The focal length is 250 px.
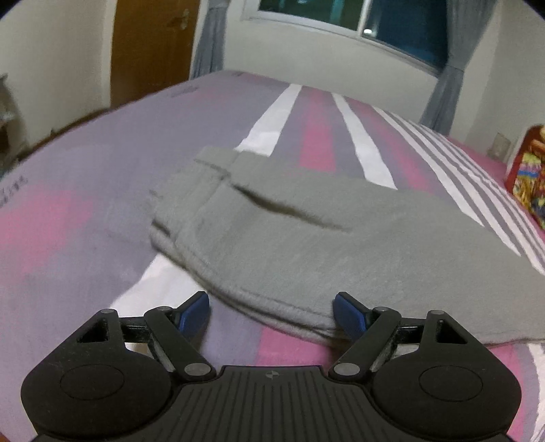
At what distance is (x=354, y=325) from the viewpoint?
103 millimetres

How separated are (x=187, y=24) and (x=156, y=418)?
2.145 metres

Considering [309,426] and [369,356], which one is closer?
[309,426]

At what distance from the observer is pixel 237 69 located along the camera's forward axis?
1592 mm

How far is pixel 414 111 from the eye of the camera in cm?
163.0

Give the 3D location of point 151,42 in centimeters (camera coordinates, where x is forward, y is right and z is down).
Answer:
(141.8, -95.5, -150.1)

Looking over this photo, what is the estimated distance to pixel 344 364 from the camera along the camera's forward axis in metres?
0.061

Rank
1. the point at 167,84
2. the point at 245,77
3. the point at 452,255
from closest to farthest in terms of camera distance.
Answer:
1. the point at 452,255
2. the point at 245,77
3. the point at 167,84

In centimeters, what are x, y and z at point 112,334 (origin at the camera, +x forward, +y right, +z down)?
(6.7, -5.3, 3.5)

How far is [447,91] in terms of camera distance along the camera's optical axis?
138.0 centimetres

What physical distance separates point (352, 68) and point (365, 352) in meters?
1.995

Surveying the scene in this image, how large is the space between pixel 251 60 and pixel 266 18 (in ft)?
1.232

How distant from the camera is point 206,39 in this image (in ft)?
4.364

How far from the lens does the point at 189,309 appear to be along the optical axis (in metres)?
0.105

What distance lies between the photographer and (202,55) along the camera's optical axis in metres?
1.405

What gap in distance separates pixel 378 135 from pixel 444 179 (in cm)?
18.7

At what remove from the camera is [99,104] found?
1716 millimetres

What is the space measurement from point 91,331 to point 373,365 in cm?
9.7

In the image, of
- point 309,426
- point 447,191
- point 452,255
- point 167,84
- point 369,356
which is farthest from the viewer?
point 167,84

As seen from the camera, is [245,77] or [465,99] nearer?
[245,77]

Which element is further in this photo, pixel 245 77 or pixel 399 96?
pixel 399 96

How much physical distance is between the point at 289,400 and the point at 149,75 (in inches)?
89.01

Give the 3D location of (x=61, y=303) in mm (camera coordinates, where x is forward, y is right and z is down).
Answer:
(126, -148, 53)
